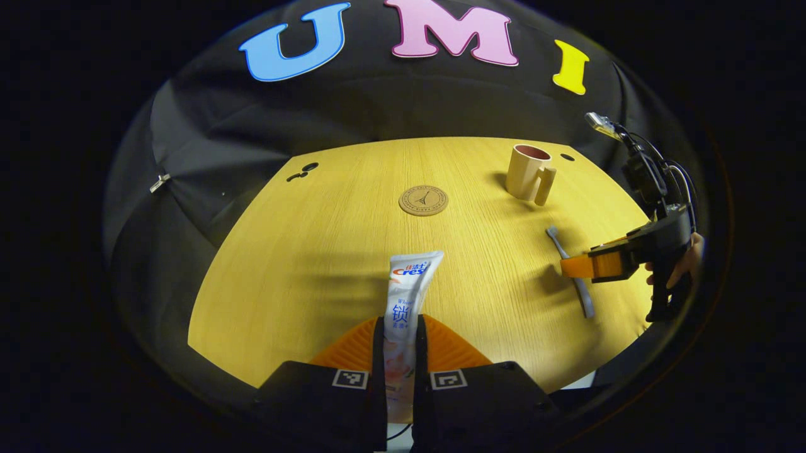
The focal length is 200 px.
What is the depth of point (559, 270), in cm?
21.3
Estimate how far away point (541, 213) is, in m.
0.293
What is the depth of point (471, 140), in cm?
56.8
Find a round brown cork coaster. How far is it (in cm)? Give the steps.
Position in the image: (423, 200)
Opposite edges: (398, 200), (448, 200)
Apparent size = 448 - 398 = 50 px
Actual size: about 9.2 cm
Distance = focal length * actual size / apparent size = 200 * 9.2 / 50 = 36.8 cm
